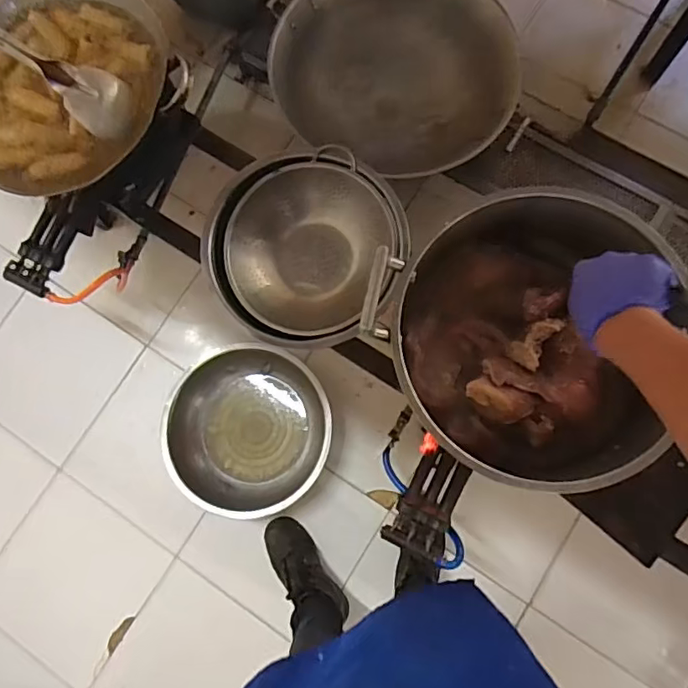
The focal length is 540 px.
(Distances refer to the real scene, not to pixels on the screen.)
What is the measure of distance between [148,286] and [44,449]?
497 millimetres

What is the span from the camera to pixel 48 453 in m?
1.413

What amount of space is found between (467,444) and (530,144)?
3.106 feet

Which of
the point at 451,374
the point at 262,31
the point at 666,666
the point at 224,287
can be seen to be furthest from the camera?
the point at 262,31

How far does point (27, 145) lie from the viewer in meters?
1.053

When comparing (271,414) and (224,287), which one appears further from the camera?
(271,414)

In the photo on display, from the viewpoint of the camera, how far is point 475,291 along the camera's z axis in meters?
0.895

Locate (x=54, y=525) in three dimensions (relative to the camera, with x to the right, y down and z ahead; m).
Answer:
(-0.735, 0.458, 1.405)

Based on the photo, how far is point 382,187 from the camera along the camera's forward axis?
41.60 inches

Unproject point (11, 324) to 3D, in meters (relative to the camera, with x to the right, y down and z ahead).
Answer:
(-0.892, -0.053, 1.469)

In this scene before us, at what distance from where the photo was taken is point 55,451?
1.418m

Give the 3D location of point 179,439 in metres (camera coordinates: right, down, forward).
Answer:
(-0.400, 0.232, 1.341)

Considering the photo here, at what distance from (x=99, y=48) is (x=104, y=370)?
0.771 metres

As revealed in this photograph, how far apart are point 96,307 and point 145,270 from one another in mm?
157

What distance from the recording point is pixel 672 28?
1308 millimetres

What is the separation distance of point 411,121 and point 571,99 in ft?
1.344

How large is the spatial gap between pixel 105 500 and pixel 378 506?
2.285 ft

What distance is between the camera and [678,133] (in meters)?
1.423

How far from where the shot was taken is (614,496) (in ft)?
3.428

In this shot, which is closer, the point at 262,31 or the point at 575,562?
the point at 575,562

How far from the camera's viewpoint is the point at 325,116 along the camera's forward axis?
1435 millimetres

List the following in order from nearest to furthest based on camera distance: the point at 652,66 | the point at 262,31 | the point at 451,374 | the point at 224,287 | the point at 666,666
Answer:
the point at 451,374
the point at 224,287
the point at 666,666
the point at 652,66
the point at 262,31

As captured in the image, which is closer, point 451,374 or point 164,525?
point 451,374
